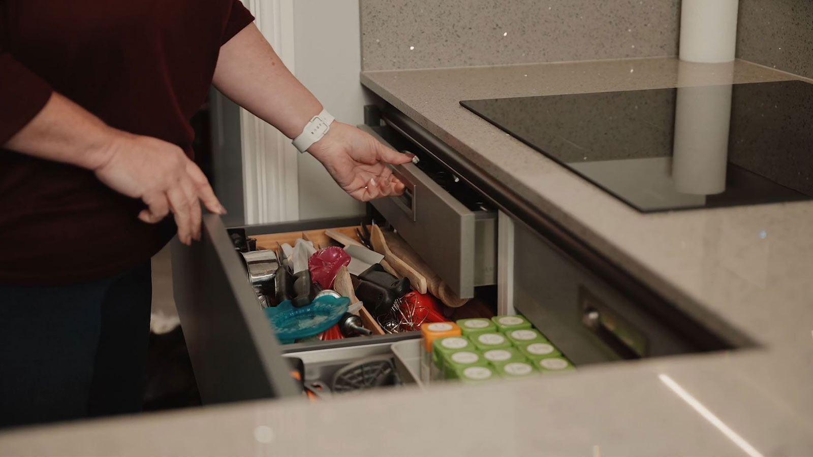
direct distance point (339, 25)–the kitchen utensil at (424, 271) (feet): 2.2
the kitchen utensil at (424, 271) observed depth (feet): 8.0
camera-to-point (256, 99) distance (feet): 7.3
depth of point (339, 25) (feet): 9.3
distance between point (740, 17) and point (125, 103) (feet): 5.0
closest between point (740, 17) and point (125, 103): point (125, 103)
